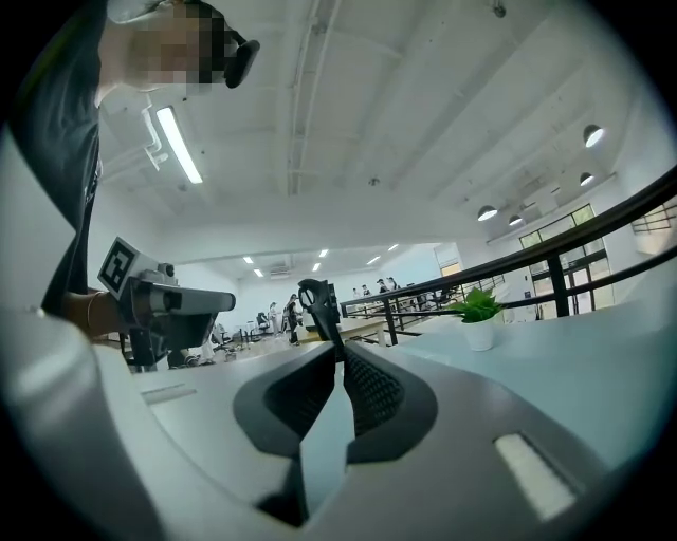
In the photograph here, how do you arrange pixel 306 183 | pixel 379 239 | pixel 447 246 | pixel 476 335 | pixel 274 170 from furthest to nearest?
pixel 447 246, pixel 379 239, pixel 306 183, pixel 274 170, pixel 476 335

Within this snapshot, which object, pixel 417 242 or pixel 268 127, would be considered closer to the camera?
pixel 268 127

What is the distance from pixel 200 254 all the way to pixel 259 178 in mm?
1908

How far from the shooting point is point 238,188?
9.050 ft

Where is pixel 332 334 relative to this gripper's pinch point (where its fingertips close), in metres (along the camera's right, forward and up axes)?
(-0.023, 0.584, -0.256)

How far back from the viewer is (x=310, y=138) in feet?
7.45

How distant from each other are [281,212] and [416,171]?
3389mm

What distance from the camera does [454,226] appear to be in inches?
185.84

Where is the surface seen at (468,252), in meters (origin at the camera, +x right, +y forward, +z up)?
(4.623, 4.821, 0.514)

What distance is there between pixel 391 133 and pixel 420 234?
9.119 feet

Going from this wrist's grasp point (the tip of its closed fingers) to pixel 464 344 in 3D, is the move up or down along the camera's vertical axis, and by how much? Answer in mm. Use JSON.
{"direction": "down", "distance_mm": 229}

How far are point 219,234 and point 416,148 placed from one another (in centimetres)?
448.2

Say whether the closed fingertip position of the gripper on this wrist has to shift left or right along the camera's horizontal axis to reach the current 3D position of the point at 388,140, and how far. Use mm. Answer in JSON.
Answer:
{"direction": "right", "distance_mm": 973}

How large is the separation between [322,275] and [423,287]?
4.24 metres

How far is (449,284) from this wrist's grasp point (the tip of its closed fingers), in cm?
106.3

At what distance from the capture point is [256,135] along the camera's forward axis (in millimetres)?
1868

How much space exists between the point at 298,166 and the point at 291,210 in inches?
37.49

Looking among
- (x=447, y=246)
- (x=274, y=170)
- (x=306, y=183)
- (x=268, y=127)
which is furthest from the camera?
(x=447, y=246)

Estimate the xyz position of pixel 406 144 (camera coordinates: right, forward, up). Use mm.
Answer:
(1385, 2668, 2511)

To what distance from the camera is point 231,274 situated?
490.8cm

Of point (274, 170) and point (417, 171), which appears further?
point (417, 171)

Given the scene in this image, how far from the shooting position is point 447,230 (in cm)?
462.6

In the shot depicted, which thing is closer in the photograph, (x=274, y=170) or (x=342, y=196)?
(x=274, y=170)

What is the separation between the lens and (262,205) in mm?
3104

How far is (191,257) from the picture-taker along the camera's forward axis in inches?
98.88

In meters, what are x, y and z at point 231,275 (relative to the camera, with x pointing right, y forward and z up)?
(-3.728, 4.904, -0.310)

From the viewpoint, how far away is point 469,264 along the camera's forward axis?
4725mm
